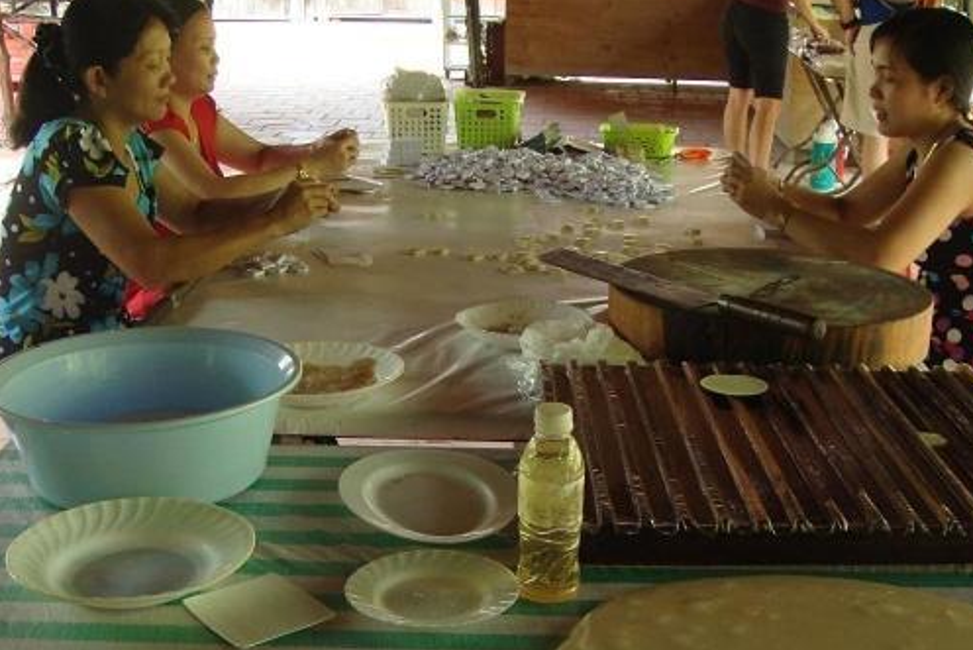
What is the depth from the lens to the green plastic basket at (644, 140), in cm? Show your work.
Edge pixels: (600, 137), (677, 140)
True size parallel to the image plane ≈ 21.6 cm
Size in pixels = sqrt((677 - 600)^2 + (140 - 137)^2) = 77 px
Focal length ≈ 1230 px
Depth = focal length * true size / size in pixels = 1230 * 21.6 / 77 = 345.0 cm
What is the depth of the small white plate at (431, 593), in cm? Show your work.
Edge pixels: (343, 588), (518, 588)
True size parallel to the image plane ≈ 16.0 cm
Size in pixels = 518 - 343 = 175 px
Depth = focal length * true size / size in pixels = 1230 * 16.0 / 175 = 112.5 cm
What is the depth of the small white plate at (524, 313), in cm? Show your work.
Edge pixels: (454, 316), (587, 316)
True size parallel to the image plane ≈ 20.8 cm
Size in pixels = 587 - 454 = 133 px
Depth = focal length * true size / size in pixels = 1230 * 20.8 / 133 = 192.4 cm
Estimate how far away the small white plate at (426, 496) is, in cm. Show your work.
Edge pixels: (337, 492), (516, 492)
True size parallel to the image plane ≈ 19.1 cm
Size in pixels = 516 - 337 = 179 px
Depth = focal length * true size / size in pixels = 1230 * 19.1 / 179 = 131.2 cm
